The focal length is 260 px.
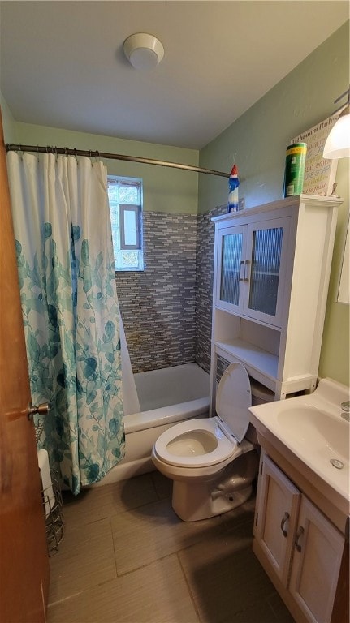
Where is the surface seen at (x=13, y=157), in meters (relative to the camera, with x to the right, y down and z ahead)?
(-0.78, -0.74, 1.24)

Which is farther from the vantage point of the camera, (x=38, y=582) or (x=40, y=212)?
(x=40, y=212)

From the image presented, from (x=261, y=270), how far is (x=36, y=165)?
1256mm

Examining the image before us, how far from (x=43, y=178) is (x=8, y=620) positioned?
5.22 ft

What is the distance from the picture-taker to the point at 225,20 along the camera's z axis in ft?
3.42

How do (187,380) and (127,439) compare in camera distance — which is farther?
(187,380)

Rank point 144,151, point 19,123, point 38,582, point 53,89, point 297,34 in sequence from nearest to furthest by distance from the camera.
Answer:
point 38,582
point 297,34
point 53,89
point 19,123
point 144,151

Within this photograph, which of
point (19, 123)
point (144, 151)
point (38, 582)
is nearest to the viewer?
point (38, 582)

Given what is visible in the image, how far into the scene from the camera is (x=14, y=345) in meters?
0.79

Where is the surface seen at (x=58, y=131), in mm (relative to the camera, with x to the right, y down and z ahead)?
(-872, -1351, 1938)

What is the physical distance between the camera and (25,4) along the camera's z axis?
0.98m

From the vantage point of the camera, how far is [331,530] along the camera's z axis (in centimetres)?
82

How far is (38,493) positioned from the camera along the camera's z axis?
101cm

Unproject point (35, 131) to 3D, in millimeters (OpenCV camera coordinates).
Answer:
(-1023, -1318, 1890)

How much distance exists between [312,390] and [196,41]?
5.54 feet

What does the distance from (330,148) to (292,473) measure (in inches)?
48.0

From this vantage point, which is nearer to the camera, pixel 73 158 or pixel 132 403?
pixel 73 158

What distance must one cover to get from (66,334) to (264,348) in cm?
115

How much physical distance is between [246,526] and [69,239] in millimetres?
1839

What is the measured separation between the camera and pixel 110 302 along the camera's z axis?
148 centimetres

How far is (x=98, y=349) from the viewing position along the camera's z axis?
1469 mm

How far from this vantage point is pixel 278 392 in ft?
3.93

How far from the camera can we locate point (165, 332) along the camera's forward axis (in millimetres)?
2541
